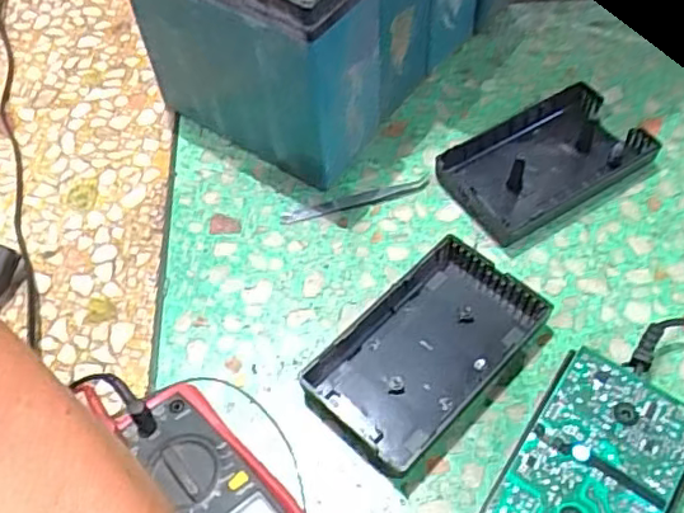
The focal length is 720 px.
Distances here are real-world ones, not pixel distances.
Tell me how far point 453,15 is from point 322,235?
23.7cm

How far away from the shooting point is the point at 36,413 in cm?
19.6

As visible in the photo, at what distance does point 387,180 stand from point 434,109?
93 mm

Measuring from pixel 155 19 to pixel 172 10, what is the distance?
0.089ft

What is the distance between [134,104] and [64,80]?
0.08m

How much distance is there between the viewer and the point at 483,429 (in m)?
0.45

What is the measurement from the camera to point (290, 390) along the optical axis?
18.44 inches

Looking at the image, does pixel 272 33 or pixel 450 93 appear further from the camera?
pixel 450 93

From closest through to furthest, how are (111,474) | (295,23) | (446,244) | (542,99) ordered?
(111,474) → (295,23) → (446,244) → (542,99)

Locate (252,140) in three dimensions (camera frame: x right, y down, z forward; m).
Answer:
(-0.074, -0.096, 0.596)

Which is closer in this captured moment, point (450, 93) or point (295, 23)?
point (295, 23)

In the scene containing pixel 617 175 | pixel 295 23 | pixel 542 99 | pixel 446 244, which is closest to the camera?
pixel 295 23

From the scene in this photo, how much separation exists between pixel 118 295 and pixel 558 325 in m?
0.31

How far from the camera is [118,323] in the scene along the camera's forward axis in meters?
0.50

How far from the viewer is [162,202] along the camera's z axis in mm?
564

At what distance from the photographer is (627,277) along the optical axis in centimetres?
51.4

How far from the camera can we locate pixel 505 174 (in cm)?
57.2

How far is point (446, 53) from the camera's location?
0.65m

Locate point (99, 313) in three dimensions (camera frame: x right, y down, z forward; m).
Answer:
(-0.170, 0.040, 0.507)

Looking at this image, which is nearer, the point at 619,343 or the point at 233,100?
the point at 619,343

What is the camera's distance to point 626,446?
0.40 metres

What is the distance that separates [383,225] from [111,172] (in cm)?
22.5

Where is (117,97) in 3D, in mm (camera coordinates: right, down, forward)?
(-196, -140, 633)
